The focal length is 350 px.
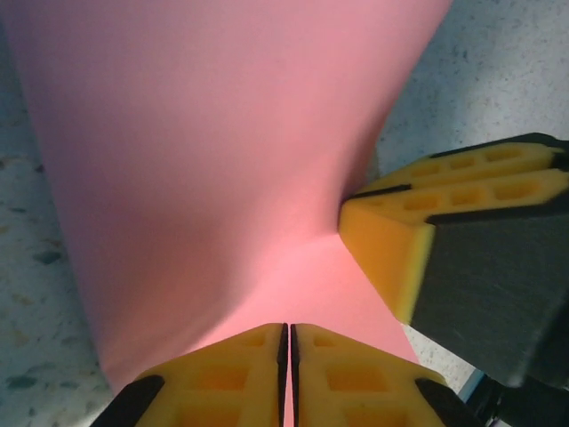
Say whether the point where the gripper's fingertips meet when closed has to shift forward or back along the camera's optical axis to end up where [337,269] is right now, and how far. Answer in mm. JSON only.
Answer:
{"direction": "forward", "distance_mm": 38}

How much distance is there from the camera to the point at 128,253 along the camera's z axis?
0.076 meters

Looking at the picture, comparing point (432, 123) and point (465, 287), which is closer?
point (465, 287)

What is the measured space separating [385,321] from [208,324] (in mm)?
107

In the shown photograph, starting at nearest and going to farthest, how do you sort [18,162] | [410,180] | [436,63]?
1. [18,162]
2. [410,180]
3. [436,63]

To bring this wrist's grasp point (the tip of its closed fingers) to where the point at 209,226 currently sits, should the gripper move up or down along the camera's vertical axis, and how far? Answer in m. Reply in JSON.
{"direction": "up", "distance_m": 0.031}

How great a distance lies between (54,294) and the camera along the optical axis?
69mm

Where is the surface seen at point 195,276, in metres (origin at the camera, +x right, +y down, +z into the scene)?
(-0.023, 0.016, 0.088)

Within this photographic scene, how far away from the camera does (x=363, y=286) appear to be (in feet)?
0.484

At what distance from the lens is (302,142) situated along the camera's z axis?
0.330 feet

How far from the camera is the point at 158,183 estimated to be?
7.6cm

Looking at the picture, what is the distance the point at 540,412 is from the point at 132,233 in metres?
0.441

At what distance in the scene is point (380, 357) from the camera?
0.070 m

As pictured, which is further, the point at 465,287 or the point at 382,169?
the point at 382,169

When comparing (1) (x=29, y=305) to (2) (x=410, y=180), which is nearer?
(1) (x=29, y=305)

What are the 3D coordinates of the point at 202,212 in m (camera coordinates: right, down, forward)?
(-0.020, 0.000, 0.085)

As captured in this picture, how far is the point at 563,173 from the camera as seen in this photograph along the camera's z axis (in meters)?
0.089

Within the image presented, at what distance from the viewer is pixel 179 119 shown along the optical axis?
0.075m

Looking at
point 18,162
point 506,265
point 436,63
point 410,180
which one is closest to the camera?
point 18,162

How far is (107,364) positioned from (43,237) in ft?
0.113

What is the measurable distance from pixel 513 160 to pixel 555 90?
224mm

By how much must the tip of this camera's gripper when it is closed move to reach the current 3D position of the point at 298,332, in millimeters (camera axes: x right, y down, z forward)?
(2, -6, -12)

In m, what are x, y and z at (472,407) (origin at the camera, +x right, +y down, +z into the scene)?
(0.195, 0.202, 0.354)

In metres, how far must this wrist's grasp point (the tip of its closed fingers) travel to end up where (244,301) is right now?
0.018

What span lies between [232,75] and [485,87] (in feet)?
0.511

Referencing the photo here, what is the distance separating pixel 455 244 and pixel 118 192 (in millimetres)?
79

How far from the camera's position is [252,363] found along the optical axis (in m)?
0.068
